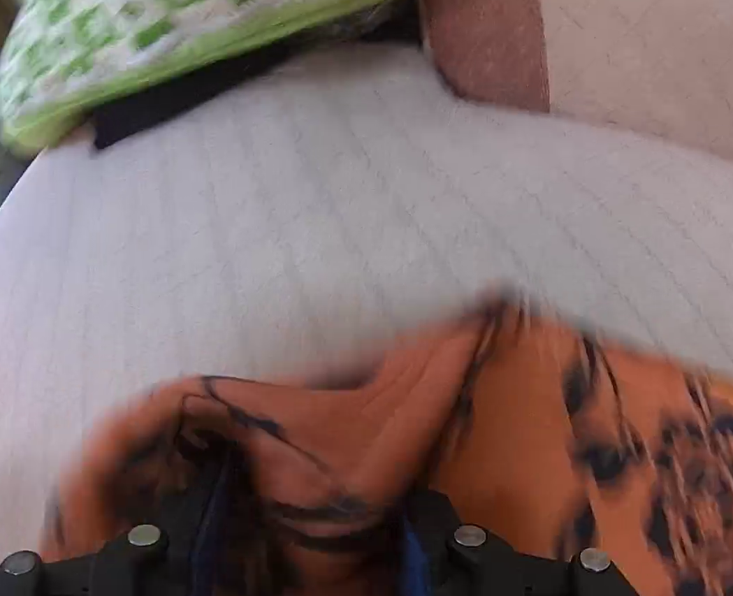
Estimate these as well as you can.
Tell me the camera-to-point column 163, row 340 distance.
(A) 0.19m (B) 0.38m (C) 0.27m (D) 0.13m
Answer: A
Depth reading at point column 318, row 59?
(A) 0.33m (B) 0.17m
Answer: A
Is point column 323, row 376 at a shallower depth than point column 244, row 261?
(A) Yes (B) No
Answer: A
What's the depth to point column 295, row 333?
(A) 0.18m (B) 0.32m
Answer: A
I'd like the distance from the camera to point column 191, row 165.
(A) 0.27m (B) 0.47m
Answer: A
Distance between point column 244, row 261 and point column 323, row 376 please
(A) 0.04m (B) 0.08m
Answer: B
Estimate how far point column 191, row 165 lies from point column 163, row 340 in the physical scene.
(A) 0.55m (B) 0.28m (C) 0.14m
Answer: C
